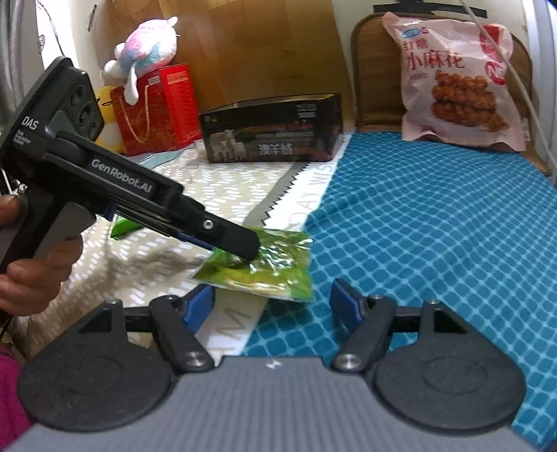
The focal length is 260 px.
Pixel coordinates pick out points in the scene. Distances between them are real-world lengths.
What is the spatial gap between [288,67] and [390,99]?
212mm

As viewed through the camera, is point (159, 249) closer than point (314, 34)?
Yes

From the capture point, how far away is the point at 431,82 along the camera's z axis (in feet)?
0.956

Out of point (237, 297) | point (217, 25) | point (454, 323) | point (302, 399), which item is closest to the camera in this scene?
point (302, 399)

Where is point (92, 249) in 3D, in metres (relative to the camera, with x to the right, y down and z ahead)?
(-0.211, 0.033, 0.251)

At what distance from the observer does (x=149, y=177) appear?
0.333 ft

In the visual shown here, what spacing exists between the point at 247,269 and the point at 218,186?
210mm

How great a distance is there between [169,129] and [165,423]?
595 mm

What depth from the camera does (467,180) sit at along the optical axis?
0.216m

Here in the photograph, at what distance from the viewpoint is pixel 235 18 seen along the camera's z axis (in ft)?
1.375

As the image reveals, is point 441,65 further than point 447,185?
Yes

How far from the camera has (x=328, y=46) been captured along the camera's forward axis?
39.9 centimetres

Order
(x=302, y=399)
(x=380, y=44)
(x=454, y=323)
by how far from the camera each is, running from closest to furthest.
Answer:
(x=302, y=399), (x=454, y=323), (x=380, y=44)

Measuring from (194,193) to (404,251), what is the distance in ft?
0.809

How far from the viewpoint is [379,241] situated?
18.8 cm

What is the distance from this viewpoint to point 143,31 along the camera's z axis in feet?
1.309

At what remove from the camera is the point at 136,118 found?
54.1cm

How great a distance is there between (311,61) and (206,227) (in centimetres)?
45.4

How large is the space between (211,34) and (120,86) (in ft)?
0.870

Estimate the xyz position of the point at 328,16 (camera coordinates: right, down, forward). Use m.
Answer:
(0.103, -0.375, 0.354)

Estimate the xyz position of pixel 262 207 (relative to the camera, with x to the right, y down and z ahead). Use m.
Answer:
(-0.010, -0.014, 0.255)

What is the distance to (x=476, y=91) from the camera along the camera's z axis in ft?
0.817

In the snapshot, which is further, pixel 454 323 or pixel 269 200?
pixel 269 200
